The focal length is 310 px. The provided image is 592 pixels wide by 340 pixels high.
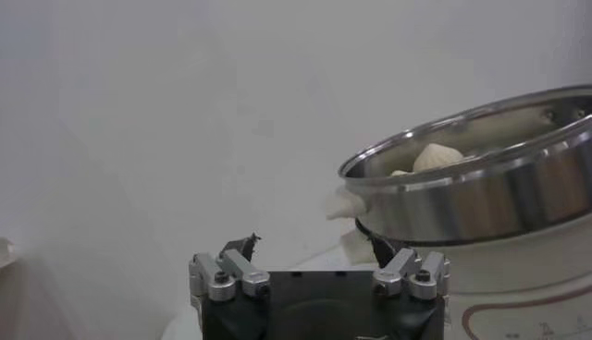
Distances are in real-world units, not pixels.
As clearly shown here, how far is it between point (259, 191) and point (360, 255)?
1.134 ft

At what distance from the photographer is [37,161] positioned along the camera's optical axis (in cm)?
58.1

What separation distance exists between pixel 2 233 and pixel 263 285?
27.69 inches

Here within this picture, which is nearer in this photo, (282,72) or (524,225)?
(524,225)

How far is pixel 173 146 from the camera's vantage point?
625mm

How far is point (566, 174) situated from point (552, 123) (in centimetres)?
18.0

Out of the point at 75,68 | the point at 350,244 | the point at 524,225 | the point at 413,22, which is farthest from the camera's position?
the point at 413,22

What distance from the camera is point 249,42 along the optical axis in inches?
24.60

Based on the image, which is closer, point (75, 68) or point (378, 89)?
point (75, 68)

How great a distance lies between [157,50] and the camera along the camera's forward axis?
1.954 feet

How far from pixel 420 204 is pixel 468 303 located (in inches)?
4.38

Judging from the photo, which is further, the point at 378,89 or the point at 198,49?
the point at 378,89

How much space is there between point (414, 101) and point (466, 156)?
288 millimetres

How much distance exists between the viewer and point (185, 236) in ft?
2.148

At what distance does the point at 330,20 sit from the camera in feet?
2.127

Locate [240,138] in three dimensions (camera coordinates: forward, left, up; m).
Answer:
(0.649, 0.123, 0.070)

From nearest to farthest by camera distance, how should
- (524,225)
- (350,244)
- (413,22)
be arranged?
(524,225), (350,244), (413,22)

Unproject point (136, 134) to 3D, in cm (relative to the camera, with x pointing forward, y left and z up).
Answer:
(60.9, 32.5, 7.4)

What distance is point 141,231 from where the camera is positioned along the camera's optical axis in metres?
0.636

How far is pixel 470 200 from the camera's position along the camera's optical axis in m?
0.267

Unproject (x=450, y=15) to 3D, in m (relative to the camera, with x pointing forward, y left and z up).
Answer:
(0.697, -0.354, 0.361)

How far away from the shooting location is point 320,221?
2.322ft

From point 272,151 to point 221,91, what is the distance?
163 millimetres
